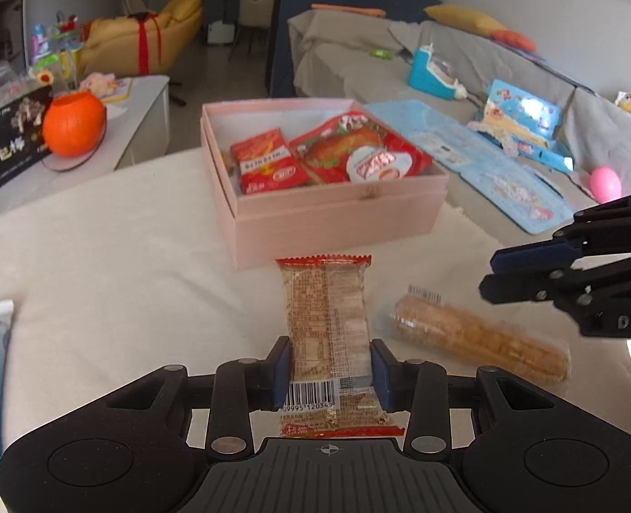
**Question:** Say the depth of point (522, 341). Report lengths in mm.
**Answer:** 195

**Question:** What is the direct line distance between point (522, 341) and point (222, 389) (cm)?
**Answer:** 20.1

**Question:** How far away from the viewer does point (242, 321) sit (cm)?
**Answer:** 22.7

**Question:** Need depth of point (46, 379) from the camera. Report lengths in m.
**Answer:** 0.165

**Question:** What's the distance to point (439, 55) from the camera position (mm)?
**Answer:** 991

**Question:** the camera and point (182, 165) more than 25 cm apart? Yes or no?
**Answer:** yes

